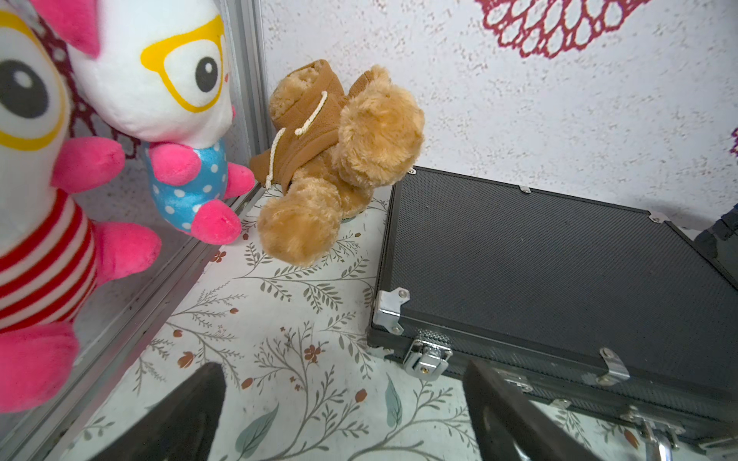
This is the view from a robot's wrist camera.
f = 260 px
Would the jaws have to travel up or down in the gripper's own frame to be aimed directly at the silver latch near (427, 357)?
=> down
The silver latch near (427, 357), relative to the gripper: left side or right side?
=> right
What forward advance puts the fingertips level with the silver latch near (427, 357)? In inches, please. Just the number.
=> 2.2
